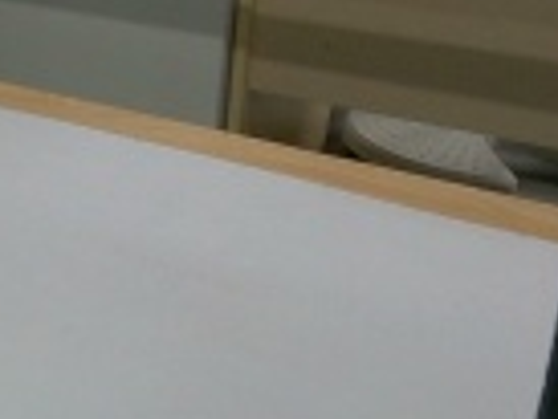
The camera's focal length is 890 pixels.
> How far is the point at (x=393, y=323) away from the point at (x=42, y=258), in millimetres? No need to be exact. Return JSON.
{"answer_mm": 140}
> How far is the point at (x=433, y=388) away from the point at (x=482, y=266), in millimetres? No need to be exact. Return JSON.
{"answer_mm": 99}
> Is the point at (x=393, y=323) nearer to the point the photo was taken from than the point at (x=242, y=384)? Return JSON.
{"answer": false}
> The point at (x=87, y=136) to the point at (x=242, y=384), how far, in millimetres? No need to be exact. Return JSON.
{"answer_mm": 236}
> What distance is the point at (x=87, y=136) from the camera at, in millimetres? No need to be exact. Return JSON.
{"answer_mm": 491}
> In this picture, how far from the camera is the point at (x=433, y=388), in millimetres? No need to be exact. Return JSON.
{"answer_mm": 313}
